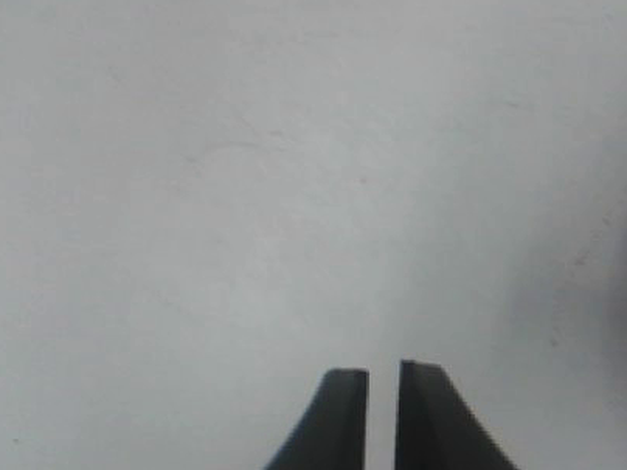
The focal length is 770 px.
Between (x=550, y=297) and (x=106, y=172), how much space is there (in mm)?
125

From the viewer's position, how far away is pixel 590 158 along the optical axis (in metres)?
0.18

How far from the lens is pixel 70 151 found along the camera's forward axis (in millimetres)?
224

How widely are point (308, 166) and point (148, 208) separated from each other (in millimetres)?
47

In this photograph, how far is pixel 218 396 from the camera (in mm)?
221

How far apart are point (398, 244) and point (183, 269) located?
0.06 metres

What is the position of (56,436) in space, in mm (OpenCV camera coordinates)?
(-75, 59, 237)

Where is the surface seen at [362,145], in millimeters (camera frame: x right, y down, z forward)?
(13, -23, 201)

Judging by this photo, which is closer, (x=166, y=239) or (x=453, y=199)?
(x=453, y=199)

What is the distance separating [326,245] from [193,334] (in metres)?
0.05

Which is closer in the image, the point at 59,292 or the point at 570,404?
the point at 570,404

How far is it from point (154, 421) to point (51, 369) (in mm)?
34

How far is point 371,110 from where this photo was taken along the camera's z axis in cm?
19.9

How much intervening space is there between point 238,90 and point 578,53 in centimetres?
8.8

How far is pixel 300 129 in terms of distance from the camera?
20.5cm

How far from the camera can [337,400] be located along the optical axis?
0.337 feet

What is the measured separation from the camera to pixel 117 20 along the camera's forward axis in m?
0.22

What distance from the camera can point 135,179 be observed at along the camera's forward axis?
219 millimetres

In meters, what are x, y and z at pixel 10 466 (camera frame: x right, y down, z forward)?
(-0.090, 0.069, 0.243)

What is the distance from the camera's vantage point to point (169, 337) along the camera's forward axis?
8.76 inches

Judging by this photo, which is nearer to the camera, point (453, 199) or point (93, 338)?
point (453, 199)
